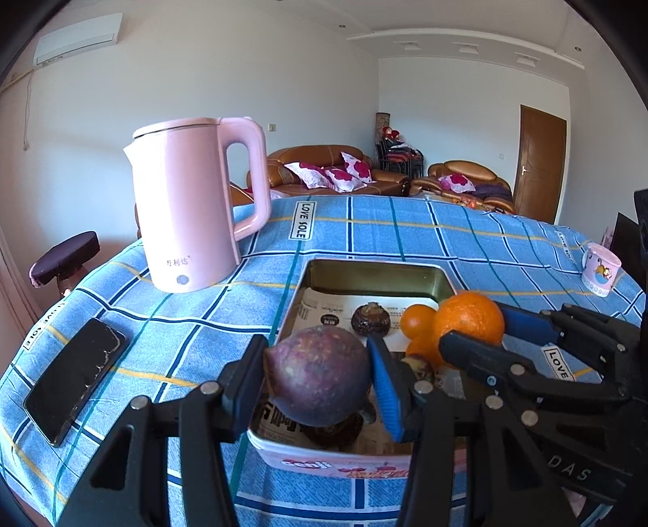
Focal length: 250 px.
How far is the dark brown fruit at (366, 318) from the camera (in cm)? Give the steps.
Actual size ≈ 3.5 cm
Edge pixels: (351, 318), (390, 319)
Apparent size = √((390 − 351)² + (319 − 318)²) = 39 px
Distance from the camera = focal length × actual size / apparent size = 250 × 3.5 / 39 = 22.4 cm
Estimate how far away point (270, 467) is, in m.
0.121
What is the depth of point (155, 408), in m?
0.064
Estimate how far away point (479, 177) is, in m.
2.862
